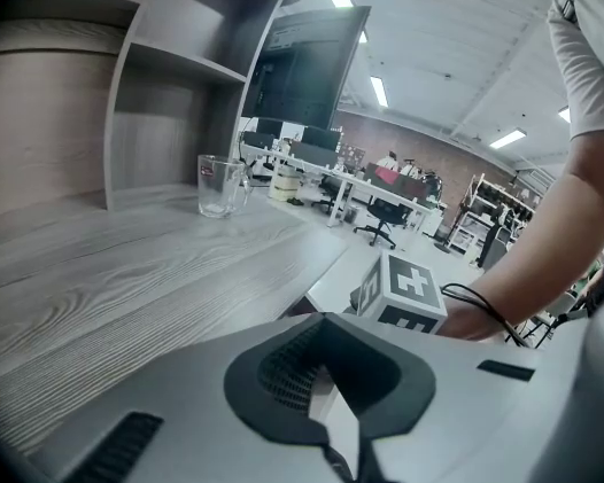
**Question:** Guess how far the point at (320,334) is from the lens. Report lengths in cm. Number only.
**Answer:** 10

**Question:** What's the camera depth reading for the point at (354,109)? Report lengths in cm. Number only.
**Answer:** 376

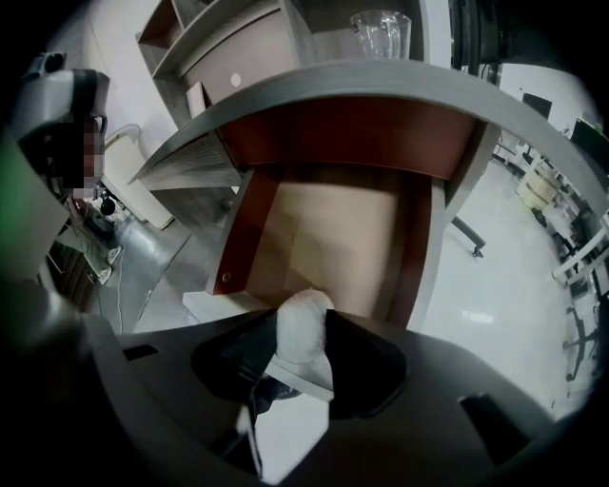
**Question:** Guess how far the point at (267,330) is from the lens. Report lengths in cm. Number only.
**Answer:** 9

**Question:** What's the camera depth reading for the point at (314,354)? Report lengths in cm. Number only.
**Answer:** 9

